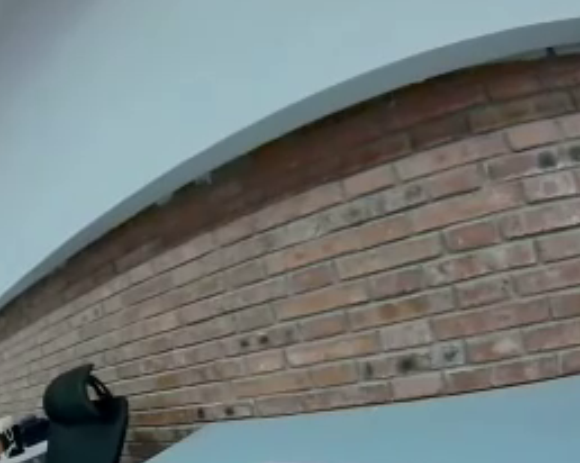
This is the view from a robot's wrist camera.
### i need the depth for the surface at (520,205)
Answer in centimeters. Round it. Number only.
64

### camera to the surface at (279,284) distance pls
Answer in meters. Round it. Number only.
0.83

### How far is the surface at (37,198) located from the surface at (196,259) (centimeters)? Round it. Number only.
72

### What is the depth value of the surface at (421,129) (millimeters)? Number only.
740

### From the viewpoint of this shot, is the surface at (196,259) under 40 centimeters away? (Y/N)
N

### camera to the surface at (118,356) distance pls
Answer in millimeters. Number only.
1054

